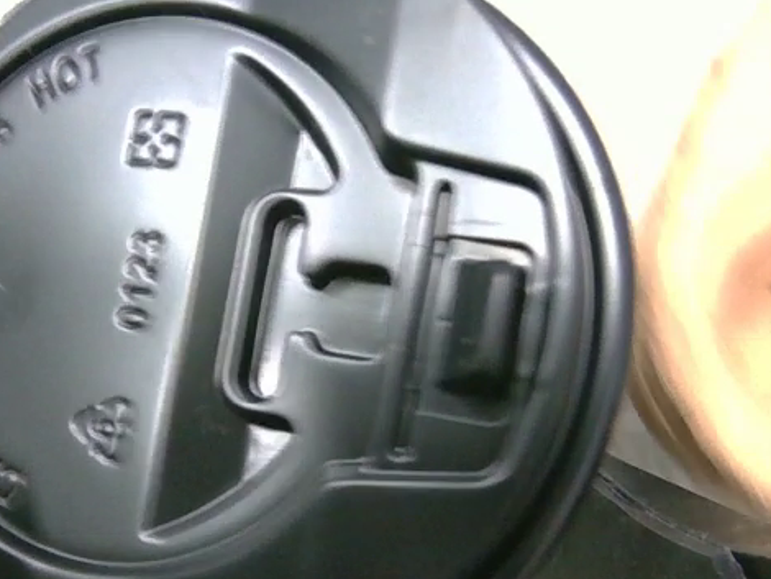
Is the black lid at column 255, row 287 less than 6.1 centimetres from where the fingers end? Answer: no
